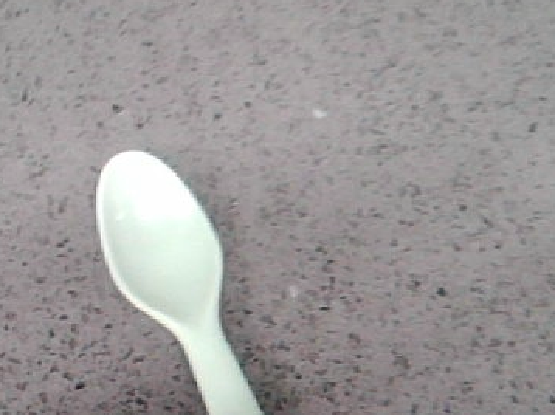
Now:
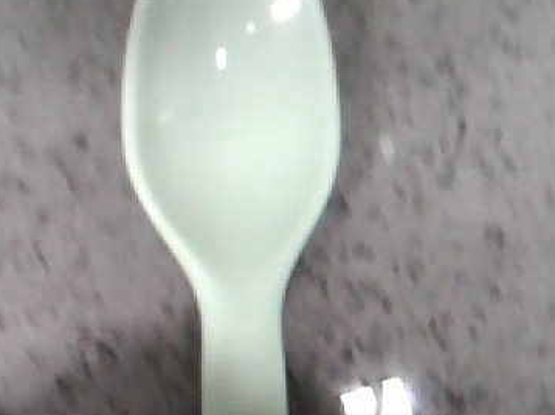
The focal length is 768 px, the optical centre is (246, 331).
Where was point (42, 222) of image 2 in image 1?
[104, 327]
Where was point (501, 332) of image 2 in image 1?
[371, 390]
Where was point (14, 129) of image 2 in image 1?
[91, 277]
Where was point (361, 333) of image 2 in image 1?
[289, 390]
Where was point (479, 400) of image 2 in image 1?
out of view
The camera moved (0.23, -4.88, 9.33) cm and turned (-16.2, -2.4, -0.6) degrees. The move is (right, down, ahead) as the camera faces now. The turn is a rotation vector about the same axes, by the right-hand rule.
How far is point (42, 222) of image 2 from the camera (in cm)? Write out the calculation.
In image 1: (104, 327)
Lens distortion: small
With the camera's turn undone = (104, 327) rotated by (16.2, 2.4, 0.6) degrees = (133, 103)
Parallax in y = 103 - 222 = -119 px
Pixels from centre = 103 - 331 = -228 px
Depth = (focal length * move down - pixels from centre * move ahead) / parallax = (768 * (-4.88) - (-228) * 9.33) / (-119) = (-3747.84 - (-2127.24)) / (-119) = -1620.6 / (-119) = 13.6 cm
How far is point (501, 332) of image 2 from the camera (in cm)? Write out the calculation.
In image 1: (371, 390)
Lens distortion: small
With the camera's turn undone = (371, 390) rotated by (16.2, 2.4, 0.6) degrees = (408, 172)
Parallax in y = 172 - 332 = -160 px
Pixels from centre = 172 - 331 = -159 px
Depth = (focal length * move down - pixels from centre * move ahead) / parallax = (768 * (-4.88) - (-159) * 9.33) / (-160) = (-3747.84 - (-1483.47)) / (-160) = -2264.37 / (-160) = 14.2 cm
